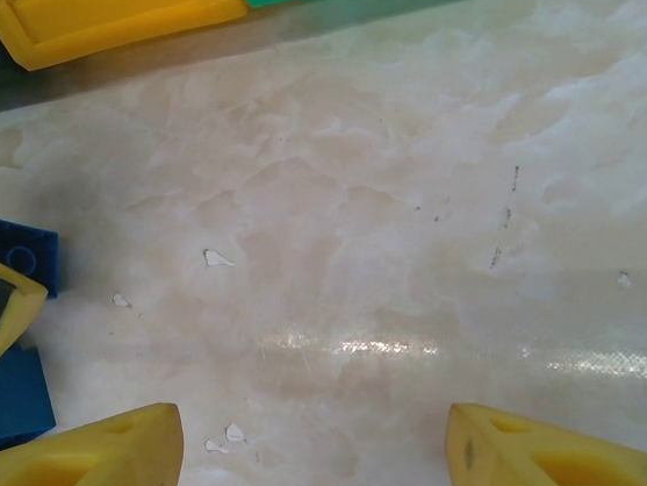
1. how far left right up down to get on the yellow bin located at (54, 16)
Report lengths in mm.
114 millimeters to the left, then 80 millimeters up
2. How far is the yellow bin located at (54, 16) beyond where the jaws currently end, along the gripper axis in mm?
159 millimeters
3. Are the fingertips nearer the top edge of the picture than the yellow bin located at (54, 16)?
no
